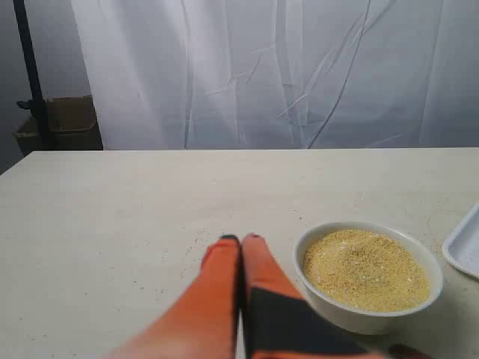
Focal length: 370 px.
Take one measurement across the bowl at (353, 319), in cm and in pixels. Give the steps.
Physical span ≈ 10.9 cm
Edges: (344, 222), (397, 328)
Span in the image = √((397 - 344)² + (328 - 222)²) = 119 px
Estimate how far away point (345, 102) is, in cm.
77.7
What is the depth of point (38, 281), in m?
0.406
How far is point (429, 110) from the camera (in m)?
0.765
